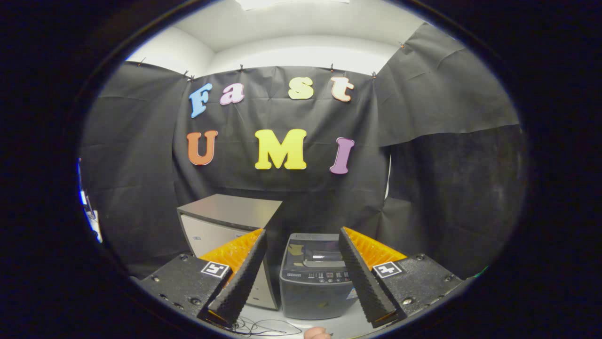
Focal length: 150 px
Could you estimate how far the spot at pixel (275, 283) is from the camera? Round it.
20 in
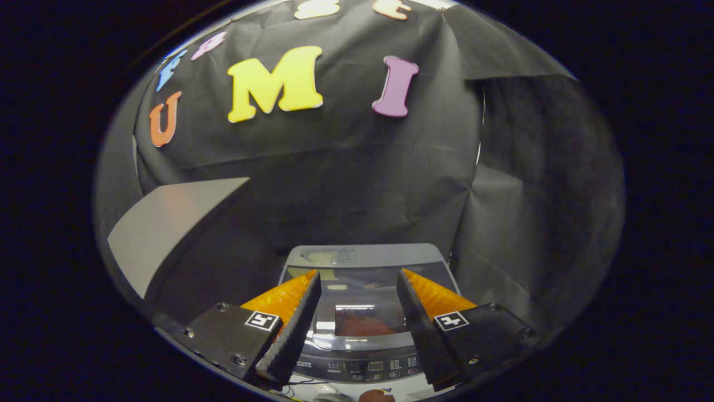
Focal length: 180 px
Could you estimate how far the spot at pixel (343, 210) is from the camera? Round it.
31 in
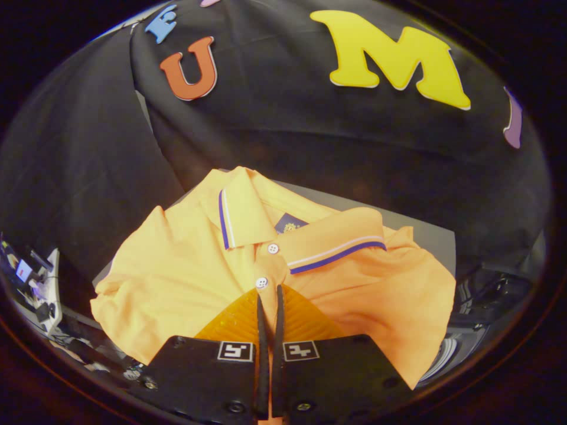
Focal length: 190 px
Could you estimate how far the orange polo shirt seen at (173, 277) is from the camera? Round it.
6 in
